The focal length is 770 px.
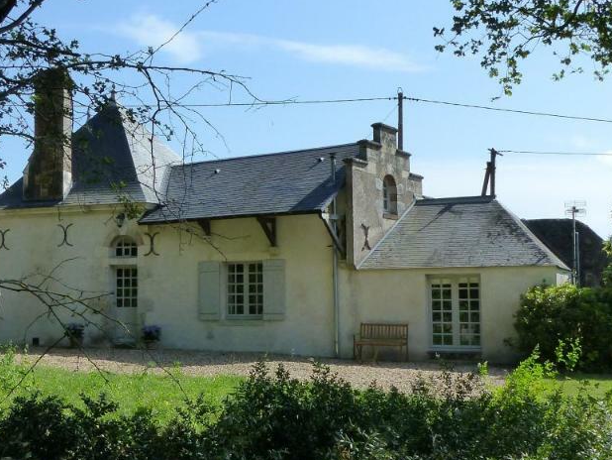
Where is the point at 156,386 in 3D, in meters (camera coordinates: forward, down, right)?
(10.12, 2.07, -1.98)

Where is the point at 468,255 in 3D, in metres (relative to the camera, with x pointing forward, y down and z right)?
(17.14, 0.54, 3.49)

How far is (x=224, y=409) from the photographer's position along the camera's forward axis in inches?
155

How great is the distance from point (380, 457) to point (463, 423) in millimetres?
1208

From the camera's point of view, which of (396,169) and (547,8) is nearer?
(547,8)

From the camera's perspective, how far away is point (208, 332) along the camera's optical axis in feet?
60.0

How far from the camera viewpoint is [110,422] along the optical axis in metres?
3.32

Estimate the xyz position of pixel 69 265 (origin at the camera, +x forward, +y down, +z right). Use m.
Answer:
(19.77, 0.92, -6.19)

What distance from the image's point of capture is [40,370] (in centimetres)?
1224

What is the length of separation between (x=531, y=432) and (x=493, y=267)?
43.5 ft

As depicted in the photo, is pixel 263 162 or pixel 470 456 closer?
pixel 470 456

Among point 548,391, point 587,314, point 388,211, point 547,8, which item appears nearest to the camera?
point 548,391

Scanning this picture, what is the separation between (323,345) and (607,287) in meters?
6.23

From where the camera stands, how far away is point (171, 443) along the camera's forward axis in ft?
10.7

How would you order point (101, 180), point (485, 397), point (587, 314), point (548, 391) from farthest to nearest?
point (587, 314) > point (548, 391) > point (485, 397) > point (101, 180)

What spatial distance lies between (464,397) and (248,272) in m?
13.5

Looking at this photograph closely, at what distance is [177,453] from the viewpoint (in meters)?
3.21

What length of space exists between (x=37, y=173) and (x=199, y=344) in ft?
19.7

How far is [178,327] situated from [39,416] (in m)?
15.4

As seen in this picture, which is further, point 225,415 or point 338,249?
point 338,249

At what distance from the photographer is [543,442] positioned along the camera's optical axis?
360 centimetres

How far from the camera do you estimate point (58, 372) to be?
40.0 ft

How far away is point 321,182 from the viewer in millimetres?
17643
